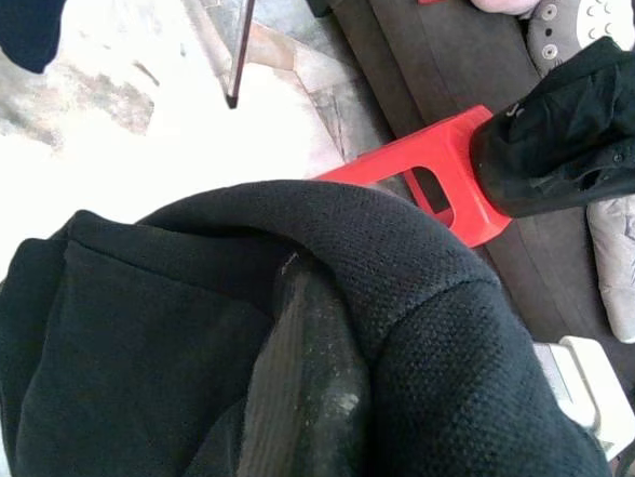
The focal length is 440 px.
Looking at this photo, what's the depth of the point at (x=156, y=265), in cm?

11.9cm

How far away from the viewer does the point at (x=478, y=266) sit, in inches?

2.4in

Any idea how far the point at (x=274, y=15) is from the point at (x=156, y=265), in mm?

1245mm

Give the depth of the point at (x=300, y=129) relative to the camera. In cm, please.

116.6cm

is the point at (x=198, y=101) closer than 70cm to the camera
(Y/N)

N

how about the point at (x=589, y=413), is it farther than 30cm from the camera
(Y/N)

N

